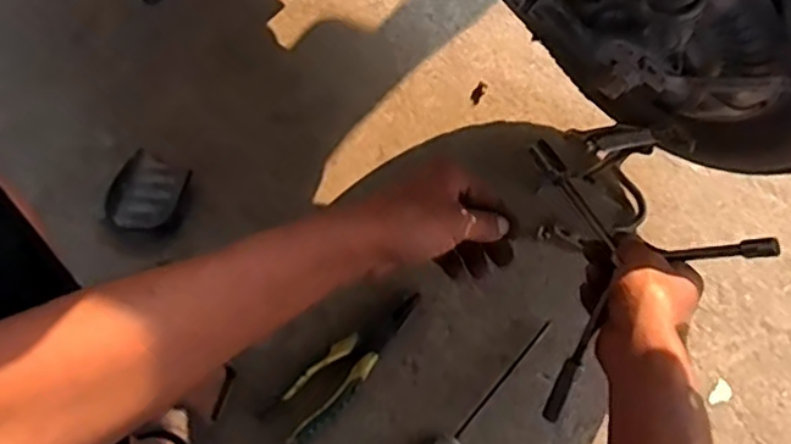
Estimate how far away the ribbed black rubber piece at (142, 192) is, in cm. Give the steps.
Edge pixels: (153, 155), (119, 232)
Actual size ≈ 9.1 cm
Apparent size = sqrt((153 - 119)^2 + (232 - 155)^2) = 84 px
Focal length ≈ 720 px
Distance = focal length * actual size / apparent size = 720 * 9.1 / 84 = 78.0 cm
